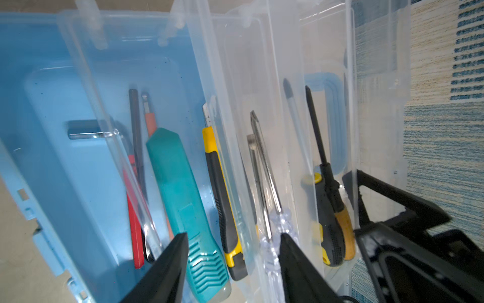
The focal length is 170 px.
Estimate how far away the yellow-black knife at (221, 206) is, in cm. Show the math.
Actual size ≈ 13.9 cm
Opposite edges: (203, 128), (239, 280)
Apparent size = √((239 − 203)² + (280 − 128)²) = 156 px
Distance from the camera = focal length × actual size / apparent size = 170 × 13.9 / 156 = 15.1 cm
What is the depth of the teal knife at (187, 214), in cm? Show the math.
Actual size ≈ 2.8 cm
Opposite edges: (169, 220), (204, 210)
Apparent size = √((204 − 169)² + (220 − 210)²) = 36 px
Distance from the camera = focal length × actual size / apparent size = 170 × 2.8 / 36 = 13.2 cm
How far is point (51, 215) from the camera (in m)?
0.116
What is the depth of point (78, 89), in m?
0.163
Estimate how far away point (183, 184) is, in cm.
13.7
